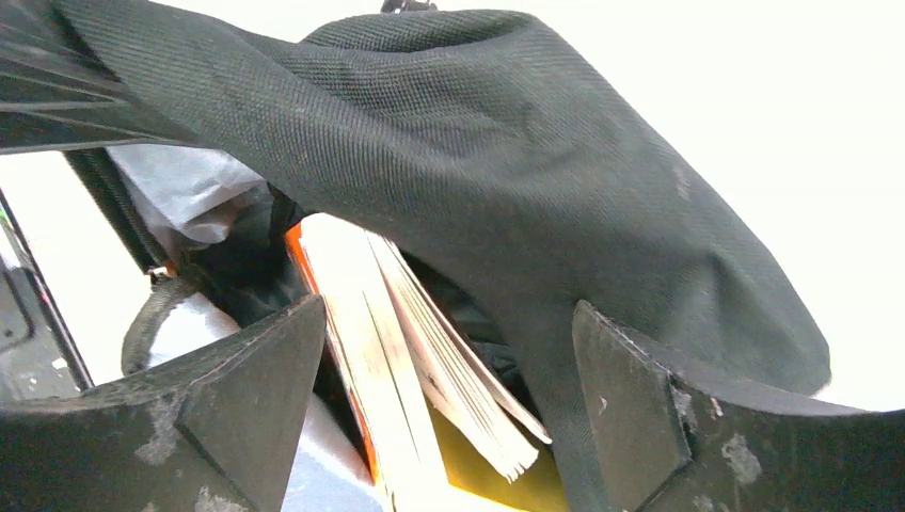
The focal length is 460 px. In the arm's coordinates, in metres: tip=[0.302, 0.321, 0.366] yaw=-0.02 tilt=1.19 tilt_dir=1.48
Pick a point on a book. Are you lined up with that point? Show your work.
Book: at (423, 378)
Where the gripper would land, going straight down: (432, 325)
Error right in the image ~ -0.001 m
Error up in the image ~ -0.019 m
Image right, in the arm's axes = (cos(yaw), sin(yaw)) = (cos(-0.02), sin(-0.02)) = (1.000, -0.020)
Image up, in the arm's axes = (-sin(yaw), cos(yaw)) = (0.020, 1.000)
Move = error right * image right + error up * image up = -0.001 * (1.000, -0.020) + (-0.019) * (0.020, 1.000) = (-0.001, -0.019) m
Target = tip + move = (0.302, 0.321) + (-0.001, -0.019) = (0.301, 0.302) m
Length of the move = sqrt((-0.001)**2 + (-0.019)**2) = 0.019 m
Lined up (within 0.02 m)? 0.019 < 0.02, so yes
